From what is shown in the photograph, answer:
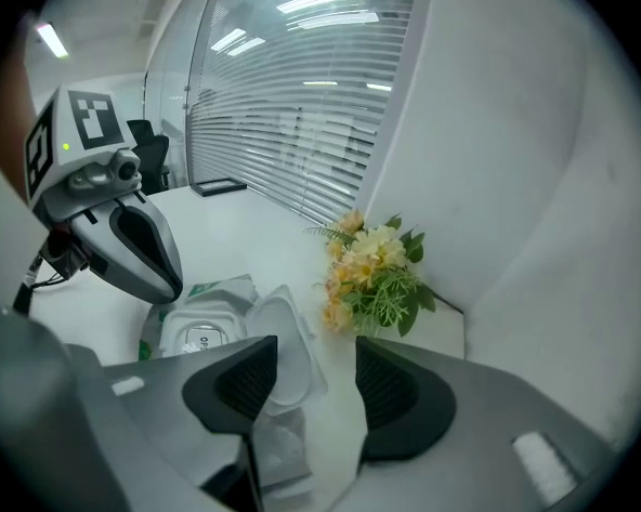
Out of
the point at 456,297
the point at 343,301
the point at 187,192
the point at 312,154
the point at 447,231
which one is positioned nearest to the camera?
the point at 343,301

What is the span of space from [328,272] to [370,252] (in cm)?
12.5

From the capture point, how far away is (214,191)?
43.5 centimetres

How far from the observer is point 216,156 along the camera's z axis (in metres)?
0.606

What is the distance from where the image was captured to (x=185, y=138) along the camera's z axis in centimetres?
68.5

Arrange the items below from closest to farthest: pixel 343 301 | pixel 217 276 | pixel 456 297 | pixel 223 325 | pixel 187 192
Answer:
pixel 223 325
pixel 343 301
pixel 217 276
pixel 456 297
pixel 187 192

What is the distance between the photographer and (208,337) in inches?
4.32

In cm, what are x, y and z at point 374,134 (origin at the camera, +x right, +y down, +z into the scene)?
(10.8, -24.2, 27.6)

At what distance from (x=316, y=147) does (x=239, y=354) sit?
1.388 feet

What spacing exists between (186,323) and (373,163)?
362 mm

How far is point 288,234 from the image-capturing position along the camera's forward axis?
0.352m

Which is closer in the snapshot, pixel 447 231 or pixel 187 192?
pixel 447 231

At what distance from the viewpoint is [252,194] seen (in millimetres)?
499

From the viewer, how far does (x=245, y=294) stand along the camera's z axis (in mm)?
153

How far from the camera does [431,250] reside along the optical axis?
0.923 feet

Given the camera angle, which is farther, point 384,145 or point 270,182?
point 270,182

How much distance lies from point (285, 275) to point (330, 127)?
33.7 cm

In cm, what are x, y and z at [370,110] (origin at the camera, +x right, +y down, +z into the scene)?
(10.2, -28.7, 25.5)

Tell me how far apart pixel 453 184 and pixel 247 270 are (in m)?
0.365

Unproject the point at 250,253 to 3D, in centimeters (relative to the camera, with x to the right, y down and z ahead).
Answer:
(-12.3, -0.4, 27.4)

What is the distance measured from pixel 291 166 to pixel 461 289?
1.646 feet

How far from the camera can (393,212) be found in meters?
0.296

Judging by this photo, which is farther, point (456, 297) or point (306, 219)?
point (306, 219)
